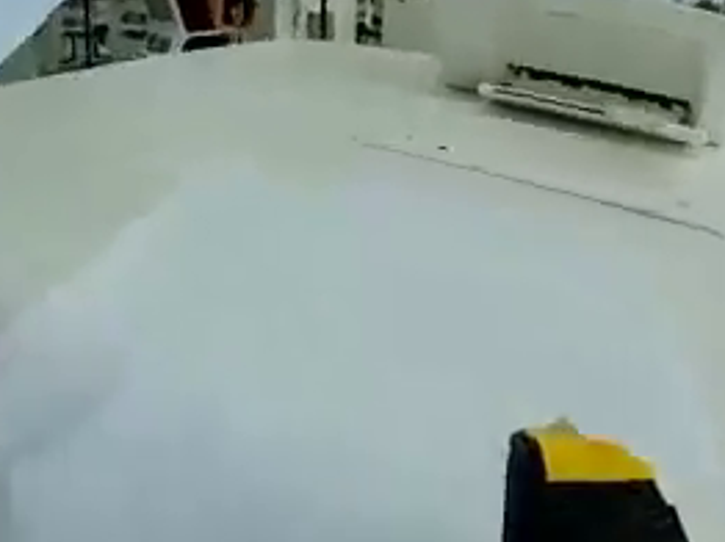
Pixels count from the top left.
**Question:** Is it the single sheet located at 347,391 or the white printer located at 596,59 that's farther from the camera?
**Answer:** The white printer

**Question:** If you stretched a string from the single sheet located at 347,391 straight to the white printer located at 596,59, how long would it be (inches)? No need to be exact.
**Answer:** 24 inches

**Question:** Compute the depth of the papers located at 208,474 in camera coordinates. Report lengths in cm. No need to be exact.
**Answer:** 15 centimeters

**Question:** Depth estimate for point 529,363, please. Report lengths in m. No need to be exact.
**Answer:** 0.22 meters

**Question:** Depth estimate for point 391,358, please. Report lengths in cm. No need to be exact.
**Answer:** 21 centimeters

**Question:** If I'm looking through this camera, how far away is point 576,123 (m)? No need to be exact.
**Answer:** 0.59 meters

